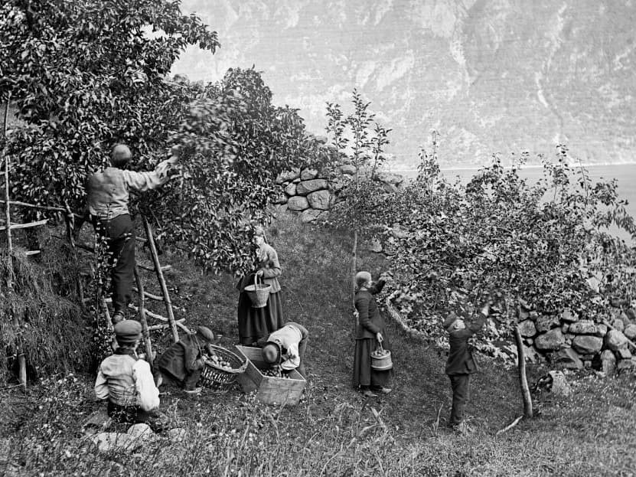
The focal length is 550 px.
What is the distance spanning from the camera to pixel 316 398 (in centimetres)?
859

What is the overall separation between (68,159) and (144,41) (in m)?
2.01

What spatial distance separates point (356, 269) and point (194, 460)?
10.3m

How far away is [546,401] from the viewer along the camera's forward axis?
1039 centimetres

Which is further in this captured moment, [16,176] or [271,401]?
[271,401]

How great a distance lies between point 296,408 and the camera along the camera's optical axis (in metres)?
7.91

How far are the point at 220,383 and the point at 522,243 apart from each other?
4829 millimetres

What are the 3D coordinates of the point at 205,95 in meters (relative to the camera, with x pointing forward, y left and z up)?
(6.96, 1.43, 1.82)

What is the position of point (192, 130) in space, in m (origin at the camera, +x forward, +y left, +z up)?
(6.19, 1.42, 1.22)

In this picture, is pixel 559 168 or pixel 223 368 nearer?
pixel 223 368

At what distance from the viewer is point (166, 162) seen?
6277 millimetres

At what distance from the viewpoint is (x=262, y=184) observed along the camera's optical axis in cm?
779

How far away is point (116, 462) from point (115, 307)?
2.84 meters

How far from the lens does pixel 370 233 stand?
1298 centimetres

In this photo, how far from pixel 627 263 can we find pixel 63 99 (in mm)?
8500

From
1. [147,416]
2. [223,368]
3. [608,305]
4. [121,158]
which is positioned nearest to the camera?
[147,416]

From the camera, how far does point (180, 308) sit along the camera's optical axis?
10.5m

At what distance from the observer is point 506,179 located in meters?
10.5

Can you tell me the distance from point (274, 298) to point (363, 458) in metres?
4.21

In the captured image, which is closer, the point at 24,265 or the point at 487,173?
the point at 24,265

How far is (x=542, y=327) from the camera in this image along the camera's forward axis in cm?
1357

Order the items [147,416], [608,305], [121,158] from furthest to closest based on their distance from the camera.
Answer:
1. [608,305]
2. [121,158]
3. [147,416]

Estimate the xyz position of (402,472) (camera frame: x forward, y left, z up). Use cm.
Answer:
(548, -84, -233)
